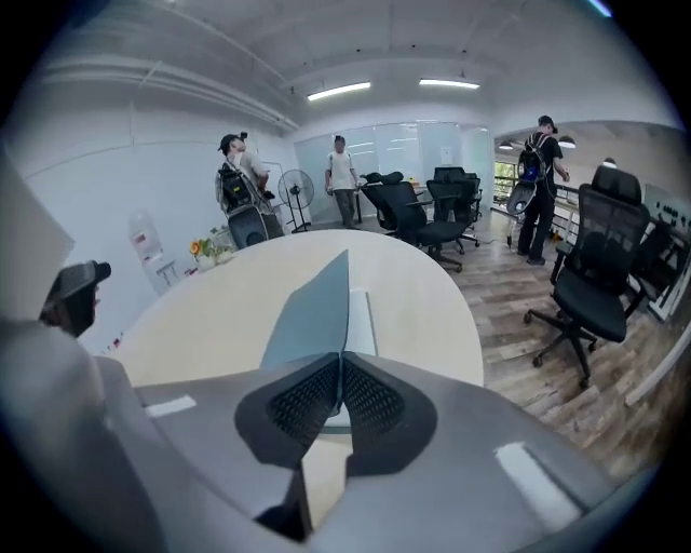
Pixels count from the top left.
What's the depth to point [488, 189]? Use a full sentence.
From the lens, point [488, 189] is about 3.30 meters away.
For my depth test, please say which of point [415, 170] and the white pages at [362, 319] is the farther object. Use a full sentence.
Checking point [415, 170] against the white pages at [362, 319], the farther from the camera turns out to be point [415, 170].
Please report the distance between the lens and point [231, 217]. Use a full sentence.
The depth of point [231, 217] is 1.17 meters.
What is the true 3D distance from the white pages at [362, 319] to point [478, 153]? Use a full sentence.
The 3D distance between the white pages at [362, 319] and point [478, 153] comes to 5.40 meters.
